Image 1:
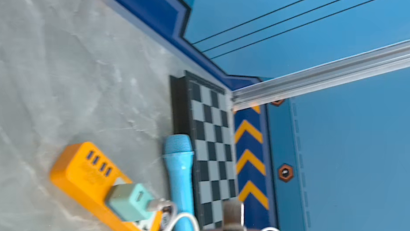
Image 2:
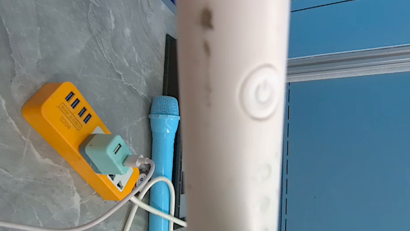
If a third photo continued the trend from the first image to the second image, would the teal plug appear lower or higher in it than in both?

Higher

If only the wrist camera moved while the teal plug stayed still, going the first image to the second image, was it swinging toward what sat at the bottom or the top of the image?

The bottom

